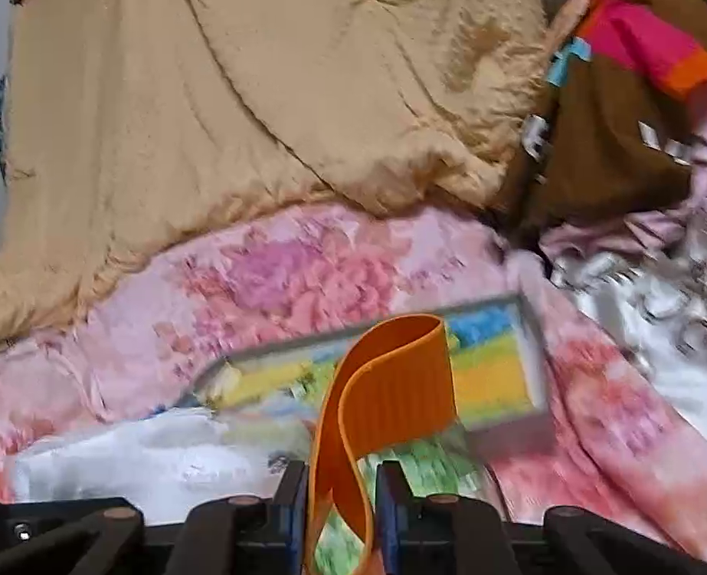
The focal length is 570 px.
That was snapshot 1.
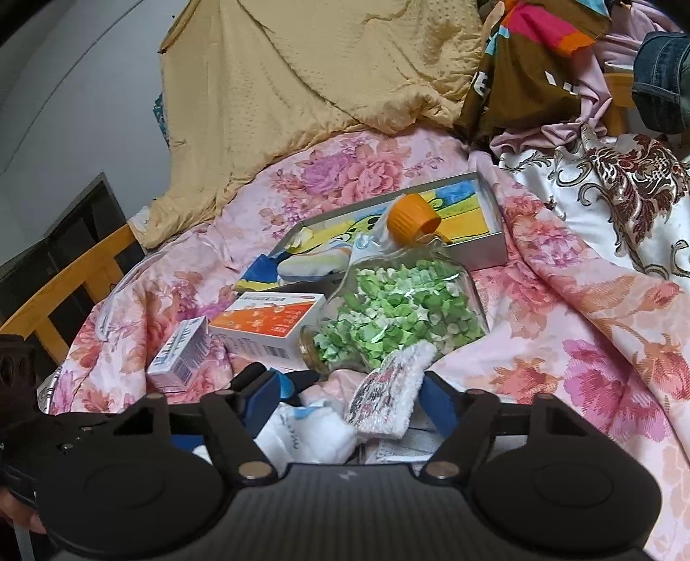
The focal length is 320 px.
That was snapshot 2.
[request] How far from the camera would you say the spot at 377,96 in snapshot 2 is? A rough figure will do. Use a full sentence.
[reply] Measured from the camera, the spot at 377,96 in snapshot 2 is 66cm away.
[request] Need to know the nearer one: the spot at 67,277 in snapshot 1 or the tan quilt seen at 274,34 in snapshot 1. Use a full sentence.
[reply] Between the tan quilt seen at 274,34 in snapshot 1 and the spot at 67,277 in snapshot 1, the nearer to the camera turns out to be the spot at 67,277 in snapshot 1.
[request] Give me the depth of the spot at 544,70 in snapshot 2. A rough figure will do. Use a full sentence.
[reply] The range from the camera to the spot at 544,70 in snapshot 2 is 34cm.
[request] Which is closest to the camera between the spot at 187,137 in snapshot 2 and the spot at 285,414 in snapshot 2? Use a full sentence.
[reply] In the comparison between the spot at 187,137 in snapshot 2 and the spot at 285,414 in snapshot 2, the closer to the camera is the spot at 285,414 in snapshot 2.
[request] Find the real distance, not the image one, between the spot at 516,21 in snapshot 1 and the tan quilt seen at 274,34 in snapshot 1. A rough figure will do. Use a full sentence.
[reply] The spot at 516,21 in snapshot 1 and the tan quilt seen at 274,34 in snapshot 1 are 50cm apart.
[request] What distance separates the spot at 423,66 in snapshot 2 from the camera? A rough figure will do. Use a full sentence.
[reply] The z-distance from the camera to the spot at 423,66 in snapshot 2 is 69cm.
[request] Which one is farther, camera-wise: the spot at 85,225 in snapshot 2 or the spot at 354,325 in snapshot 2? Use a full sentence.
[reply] Ranking the spot at 85,225 in snapshot 2 and the spot at 354,325 in snapshot 2 by depth, the farther comes out as the spot at 85,225 in snapshot 2.
